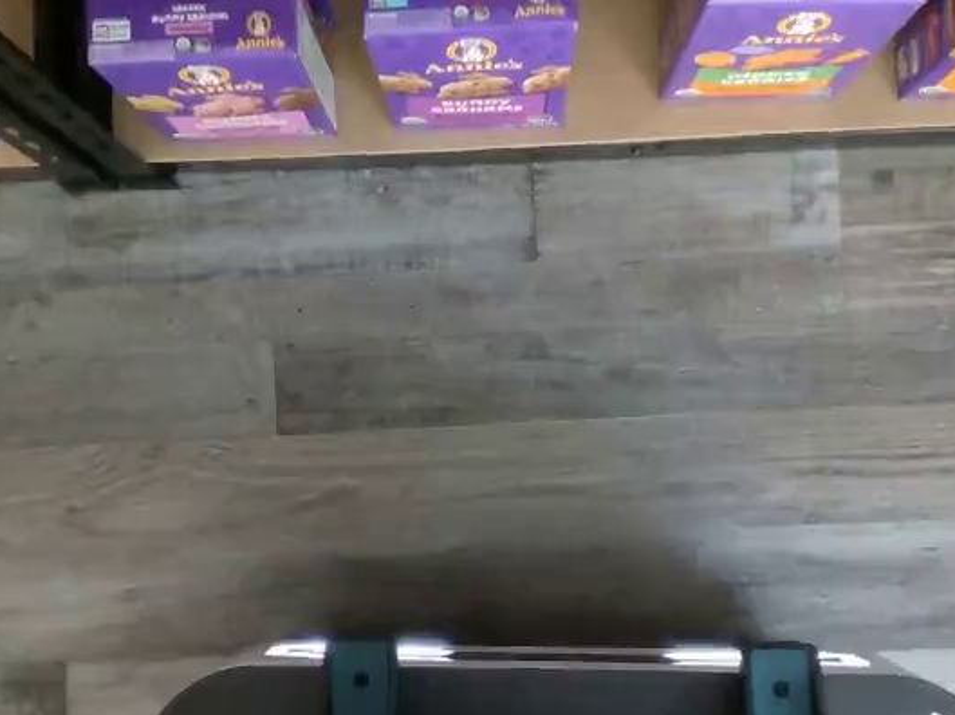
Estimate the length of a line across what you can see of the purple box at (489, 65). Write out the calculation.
True size ≈ 13.7 cm
Opposite edges: (374, 65), (571, 65)
Size in pixels = 571 - 374 = 197 px
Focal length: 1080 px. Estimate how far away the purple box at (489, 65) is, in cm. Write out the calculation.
Distance from the camera = focal length * true size / size in pixels = 1080 * 13.7 / 197 = 75.1 cm
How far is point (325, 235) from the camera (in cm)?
97.7
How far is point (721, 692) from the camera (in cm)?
62.6
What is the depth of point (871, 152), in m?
0.951
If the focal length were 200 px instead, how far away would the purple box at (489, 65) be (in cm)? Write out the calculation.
Distance from the camera = focal length * true size / size in pixels = 200 * 13.7 / 197 = 13.9 cm
